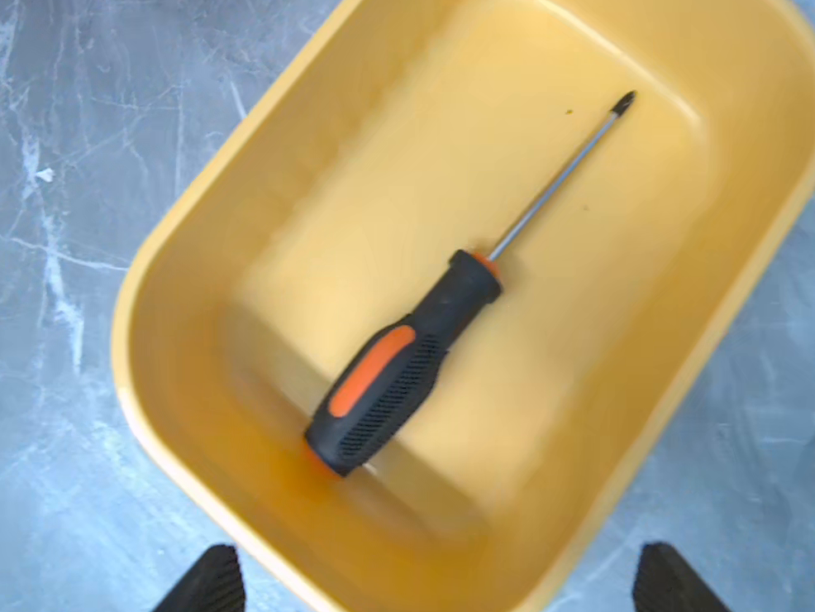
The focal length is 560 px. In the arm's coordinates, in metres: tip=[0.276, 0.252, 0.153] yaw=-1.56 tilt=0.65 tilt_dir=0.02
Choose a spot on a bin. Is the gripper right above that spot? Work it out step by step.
Bin: pixel (197, 326)
Where the gripper would land: (454, 453)
Offset right in the picture ≈ -0.100 m
Offset up in the picture ≈ 0.048 m
Picture right, in the arm's axes = (cos(yaw), sin(yaw)) = (cos(-1.56), sin(-1.56)) = (0.011, -1.000)
Picture up, in the arm's axes = (-sin(yaw), cos(yaw)) = (1.000, 0.011)
Move = offset right * picture right + offset up * picture up = -0.100 * (0.011, -1.000) + 0.048 * (1.000, 0.011) = (0.047, 0.101) m
Goal = tip + move = (0.276, 0.252) + (0.047, 0.101) = (0.323, 0.353) m
Length of the move = sqrt(0.047^2 + 0.101^2) = 0.111 m
Lined up (within 0.02 m)? 0.111 >= 0.02, so no
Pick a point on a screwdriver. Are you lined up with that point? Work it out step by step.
Screwdriver: pixel (403, 367)
Where the gripper would land: (454, 453)
Offset right in the picture ≈ -0.019 m
Offset up in the picture ≈ 0.032 m
Picture right, in the arm's axes = (cos(yaw), sin(yaw)) = (cos(-1.56), sin(-1.56)) = (0.011, -1.000)
Picture up, in the arm's axes = (-sin(yaw), cos(yaw)) = (1.000, 0.011)
Move = offset right * picture right + offset up * picture up = -0.019 * (0.011, -1.000) + 0.032 * (1.000, 0.011) = (0.032, 0.019) m
Goal = tip + move = (0.276, 0.252) + (0.032, 0.019) = (0.308, 0.271) m
Length of the move = sqrt(0.032^2 + 0.019^2) = 0.037 m
Lined up (within 0.02 m)? 0.037 >= 0.02, so no
